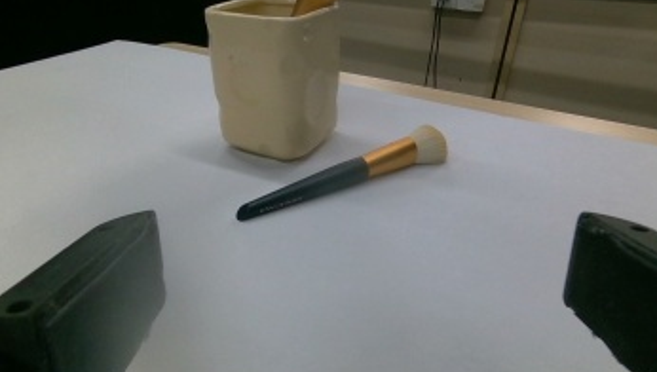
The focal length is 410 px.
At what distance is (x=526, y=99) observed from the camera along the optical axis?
1439mm

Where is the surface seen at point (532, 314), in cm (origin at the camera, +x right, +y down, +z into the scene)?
(10.2, 6.4, 20.4)

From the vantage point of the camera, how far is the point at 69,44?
1.108 metres

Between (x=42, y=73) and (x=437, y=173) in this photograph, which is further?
(x=42, y=73)

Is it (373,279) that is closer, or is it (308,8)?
(373,279)

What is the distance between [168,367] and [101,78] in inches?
17.19

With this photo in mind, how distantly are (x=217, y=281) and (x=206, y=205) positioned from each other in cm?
7.4

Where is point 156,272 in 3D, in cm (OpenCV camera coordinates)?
(-3.4, 1.7, 8.0)

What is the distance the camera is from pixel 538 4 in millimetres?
1293

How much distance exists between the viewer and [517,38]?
136.0cm

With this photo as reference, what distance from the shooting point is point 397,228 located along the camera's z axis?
0.852 feet

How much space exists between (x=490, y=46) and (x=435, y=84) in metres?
0.225

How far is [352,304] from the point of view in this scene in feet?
0.686

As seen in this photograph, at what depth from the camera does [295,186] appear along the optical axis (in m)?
0.280

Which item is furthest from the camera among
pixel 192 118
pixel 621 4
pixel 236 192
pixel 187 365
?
pixel 621 4

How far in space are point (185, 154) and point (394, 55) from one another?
1.352m

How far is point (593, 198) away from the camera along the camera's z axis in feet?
0.942

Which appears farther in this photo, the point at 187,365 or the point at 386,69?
the point at 386,69

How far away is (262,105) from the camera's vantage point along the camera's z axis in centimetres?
30.2

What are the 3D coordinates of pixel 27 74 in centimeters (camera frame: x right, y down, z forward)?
(-37.5, -13.9, 51.2)

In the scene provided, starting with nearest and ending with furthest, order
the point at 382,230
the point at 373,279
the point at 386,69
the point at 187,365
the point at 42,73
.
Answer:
the point at 187,365 < the point at 373,279 < the point at 382,230 < the point at 42,73 < the point at 386,69

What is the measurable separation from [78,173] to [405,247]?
25.3cm

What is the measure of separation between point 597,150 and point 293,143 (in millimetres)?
255
